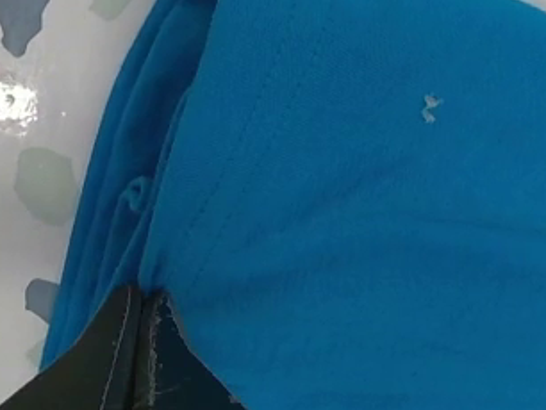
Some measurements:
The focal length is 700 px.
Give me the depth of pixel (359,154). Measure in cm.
around 16.6 cm
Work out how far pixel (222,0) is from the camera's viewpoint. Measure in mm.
around 144 mm
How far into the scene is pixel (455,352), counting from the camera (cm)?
around 19.6 cm
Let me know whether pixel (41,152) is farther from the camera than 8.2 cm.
yep
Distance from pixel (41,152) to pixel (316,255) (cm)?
around 7.0 cm
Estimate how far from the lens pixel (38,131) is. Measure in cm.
around 14.9 cm
